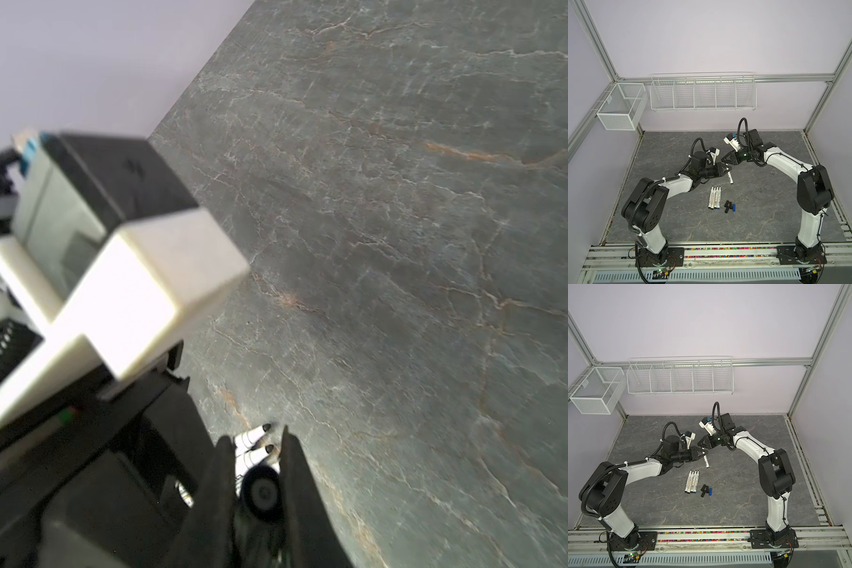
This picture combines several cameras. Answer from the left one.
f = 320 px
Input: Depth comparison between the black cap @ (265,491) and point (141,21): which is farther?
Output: Point (141,21)
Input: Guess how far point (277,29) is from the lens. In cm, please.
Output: Roughly 42.7 centimetres
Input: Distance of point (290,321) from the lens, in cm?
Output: Roughly 28.2 centimetres
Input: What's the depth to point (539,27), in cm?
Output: Roughly 25.6 centimetres
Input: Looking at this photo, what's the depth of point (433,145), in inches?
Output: Roughly 10.6 inches
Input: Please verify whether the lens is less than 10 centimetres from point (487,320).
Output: No
